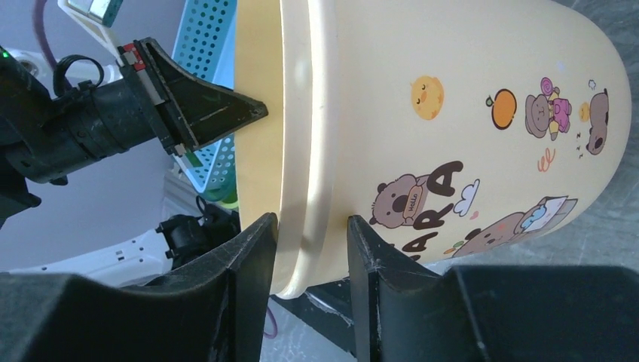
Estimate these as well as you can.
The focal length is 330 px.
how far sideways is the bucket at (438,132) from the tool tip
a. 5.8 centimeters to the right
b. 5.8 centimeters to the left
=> a
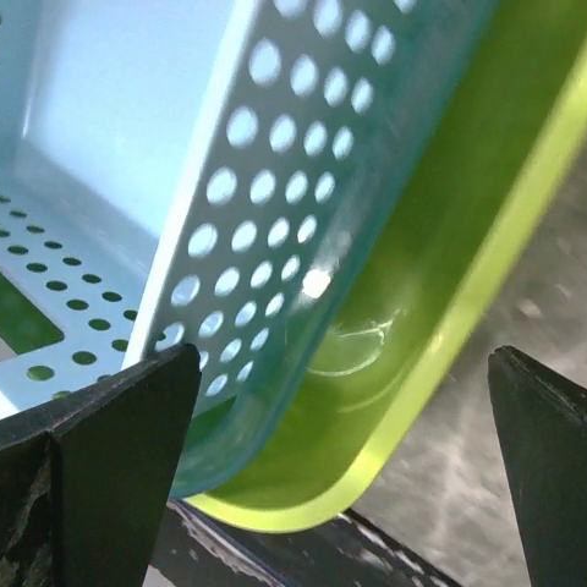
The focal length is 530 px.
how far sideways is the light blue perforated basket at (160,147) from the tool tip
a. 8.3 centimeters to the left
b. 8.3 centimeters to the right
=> a
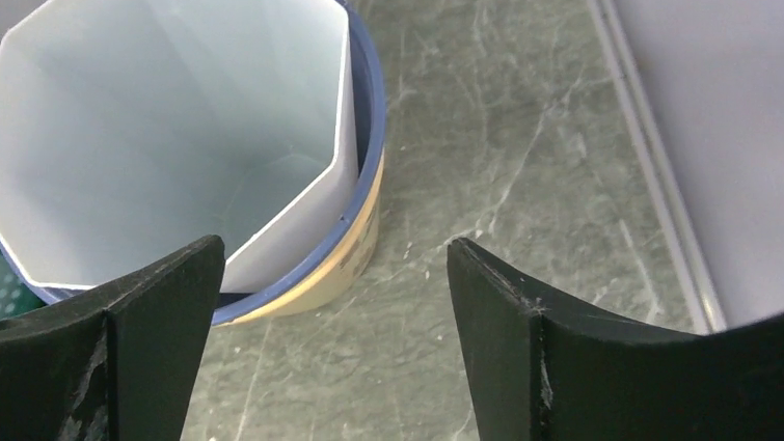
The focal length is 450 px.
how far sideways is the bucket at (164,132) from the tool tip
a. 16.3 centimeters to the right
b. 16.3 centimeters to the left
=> b
